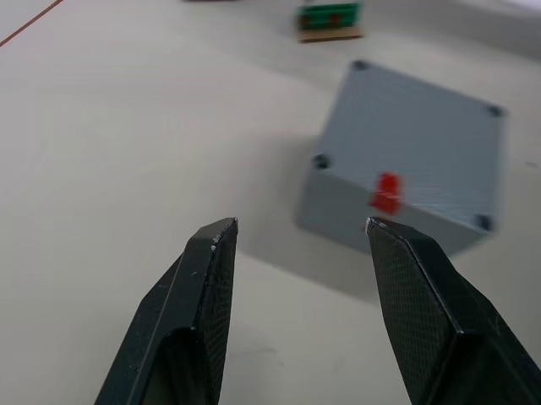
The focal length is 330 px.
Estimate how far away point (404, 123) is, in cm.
14.1
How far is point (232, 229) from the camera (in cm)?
9.2
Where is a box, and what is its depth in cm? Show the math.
Location: (407, 153)
Edge pixels: (319, 141), (496, 201)
Size in pixels = √((496 − 319)² + (201 − 141)²) = 187 px
True size ≈ 7.2 cm
Depth = focal length × true size ÷ size in pixels = 330 × 7.2 ÷ 187 = 12.7 cm
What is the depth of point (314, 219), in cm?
15.6
